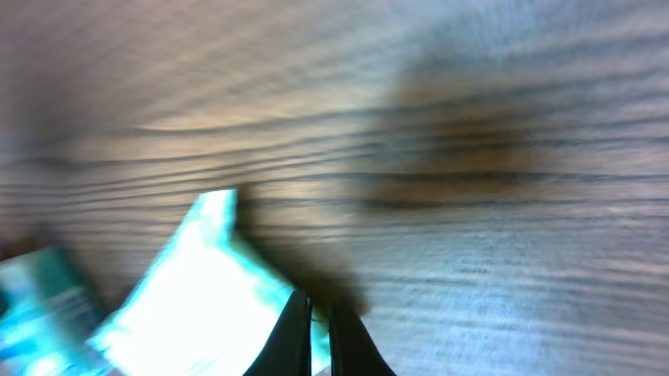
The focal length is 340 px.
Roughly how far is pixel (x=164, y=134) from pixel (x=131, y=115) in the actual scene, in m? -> Approximately 0.019 m
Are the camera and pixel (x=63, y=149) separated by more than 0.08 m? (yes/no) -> Yes
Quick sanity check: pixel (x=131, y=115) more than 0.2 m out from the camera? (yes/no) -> No
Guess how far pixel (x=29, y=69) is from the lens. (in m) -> Approximately 0.163 m
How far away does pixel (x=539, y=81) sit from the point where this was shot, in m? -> Approximately 0.095 m
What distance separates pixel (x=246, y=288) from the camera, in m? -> Approximately 0.127 m
